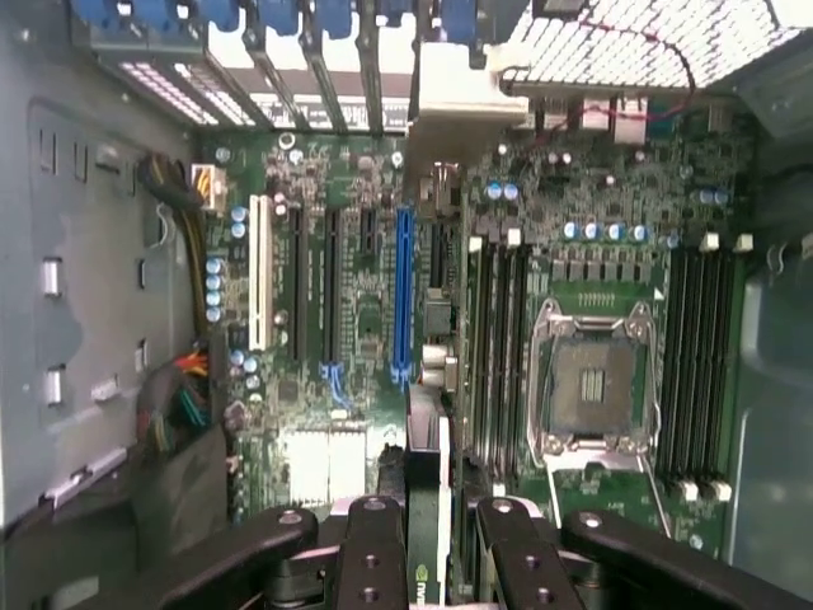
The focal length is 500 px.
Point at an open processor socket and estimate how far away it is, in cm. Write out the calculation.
Pixel: (593, 380)
Edge pixels: (591, 461), (596, 317)
Apparent size = √((596 − 591)² + (461 − 317)²) = 144 px
True size ≈ 8.7 cm
Depth = focal length × true size ÷ apparent size = 500 × 8.7 ÷ 144 = 30.2 cm
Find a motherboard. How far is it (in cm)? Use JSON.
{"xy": [361, 318], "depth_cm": 29.6}
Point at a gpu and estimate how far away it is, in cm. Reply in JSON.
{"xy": [427, 478], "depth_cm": 12.6}
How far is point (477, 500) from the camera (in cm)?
11.5
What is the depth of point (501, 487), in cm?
29.8
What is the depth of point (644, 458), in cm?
29.7
